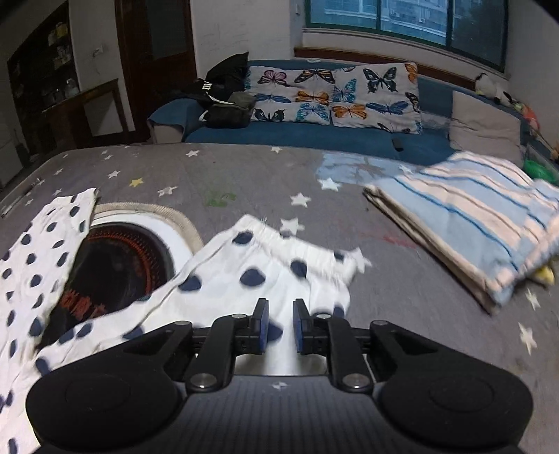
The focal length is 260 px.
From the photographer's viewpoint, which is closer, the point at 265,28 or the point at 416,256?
the point at 416,256

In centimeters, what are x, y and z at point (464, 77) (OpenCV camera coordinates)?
(150.3, -133.5, 138.2)

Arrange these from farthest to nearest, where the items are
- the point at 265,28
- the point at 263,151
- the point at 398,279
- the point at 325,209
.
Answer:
the point at 265,28, the point at 263,151, the point at 325,209, the point at 398,279

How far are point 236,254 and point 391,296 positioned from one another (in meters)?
0.134

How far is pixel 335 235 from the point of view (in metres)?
0.247

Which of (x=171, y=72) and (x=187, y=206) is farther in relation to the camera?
(x=171, y=72)

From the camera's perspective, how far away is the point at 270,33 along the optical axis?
4.780ft

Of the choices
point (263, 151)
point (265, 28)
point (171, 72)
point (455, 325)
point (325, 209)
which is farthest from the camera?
point (171, 72)

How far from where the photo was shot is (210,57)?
1.653 metres

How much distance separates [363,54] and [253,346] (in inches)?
88.80

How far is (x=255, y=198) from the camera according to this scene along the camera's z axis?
0.971 feet

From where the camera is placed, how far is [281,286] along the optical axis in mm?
197

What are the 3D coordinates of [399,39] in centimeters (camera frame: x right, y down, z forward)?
(106.2, -178.1, 158.5)

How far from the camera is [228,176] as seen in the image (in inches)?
13.20

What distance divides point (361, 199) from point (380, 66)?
5.051 feet

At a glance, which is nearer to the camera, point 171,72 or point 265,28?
point 265,28

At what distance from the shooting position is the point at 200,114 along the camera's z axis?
132.4 centimetres

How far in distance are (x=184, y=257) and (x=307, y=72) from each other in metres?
1.639

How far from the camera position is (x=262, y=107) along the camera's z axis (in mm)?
1465

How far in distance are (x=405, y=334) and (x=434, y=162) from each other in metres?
1.323

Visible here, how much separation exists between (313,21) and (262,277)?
2671 mm

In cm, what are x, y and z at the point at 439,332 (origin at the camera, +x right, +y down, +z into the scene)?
(12.5, 7.0, 16.5)

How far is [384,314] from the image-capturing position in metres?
0.182
